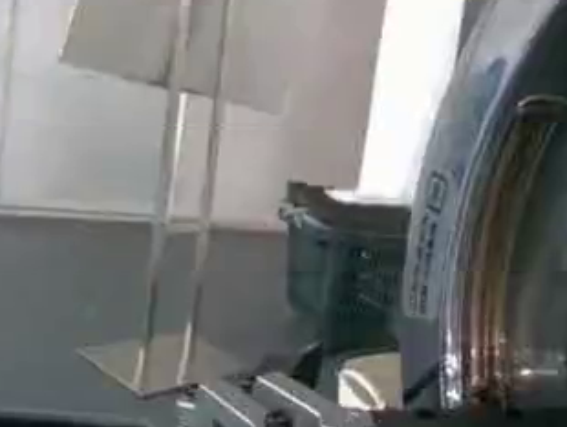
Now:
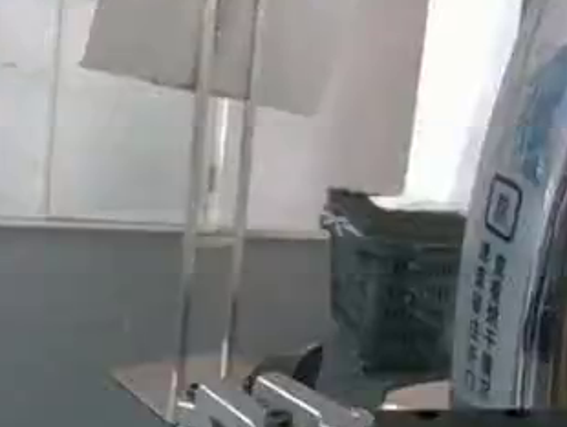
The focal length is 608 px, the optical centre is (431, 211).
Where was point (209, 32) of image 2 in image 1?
[182, 34]
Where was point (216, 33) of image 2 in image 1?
[189, 35]
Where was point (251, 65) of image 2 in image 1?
[220, 65]
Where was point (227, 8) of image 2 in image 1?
[199, 12]
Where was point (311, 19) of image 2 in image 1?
[277, 24]
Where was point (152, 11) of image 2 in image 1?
[129, 14]
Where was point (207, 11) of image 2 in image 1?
[181, 15]
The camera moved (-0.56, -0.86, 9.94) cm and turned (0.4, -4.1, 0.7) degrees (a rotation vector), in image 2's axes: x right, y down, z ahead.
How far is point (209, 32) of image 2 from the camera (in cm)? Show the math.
In image 1: (182, 34)
Lens distortion: small
Without the rotation = (182, 34) rotated by (-0.4, 4.1, -0.7) degrees = (230, 46)
Disparity in x = 230 - 209 = 21 px
Pixels from centre = 230 - 431 = -201 px
Depth = (focal length * move right - pixels from centre * move ahead) / disparity = (608 * (-0.56) - (-201) * 9.94) / 21 = (-340.48 - (-1997.94)) / 21 = 1657.46 / 21 = 78.9 cm
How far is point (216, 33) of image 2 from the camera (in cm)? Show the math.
In image 1: (189, 35)
Lens distortion: small
Without the rotation = (189, 35) rotated by (-0.4, 4.1, -0.7) degrees = (236, 47)
Disparity in x = 236 - 216 = 20 px
Pixels from centre = 236 - 431 = -195 px
Depth = (focal length * move right - pixels from centre * move ahead) / disparity = (608 * (-0.56) - (-195) * 9.94) / 20 = (-340.48 - (-1938.3)) / 20 = 1597.82 / 20 = 79.9 cm
